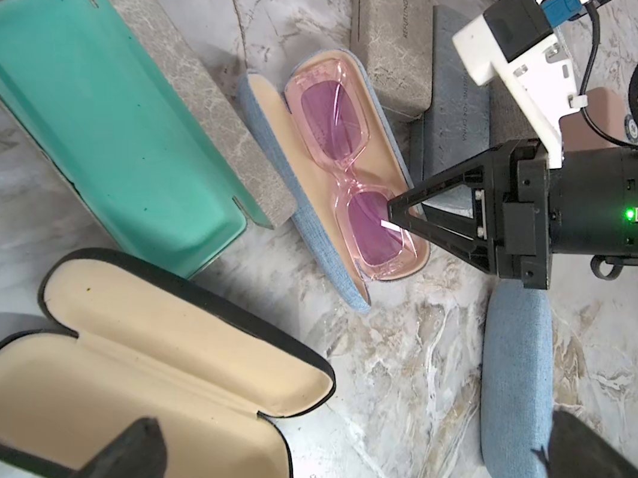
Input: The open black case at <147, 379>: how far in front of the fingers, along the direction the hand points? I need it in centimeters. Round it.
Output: About 10 cm.
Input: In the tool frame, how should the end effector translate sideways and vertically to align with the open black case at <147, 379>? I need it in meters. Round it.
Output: It's 0.11 m to the left and 0.09 m down.
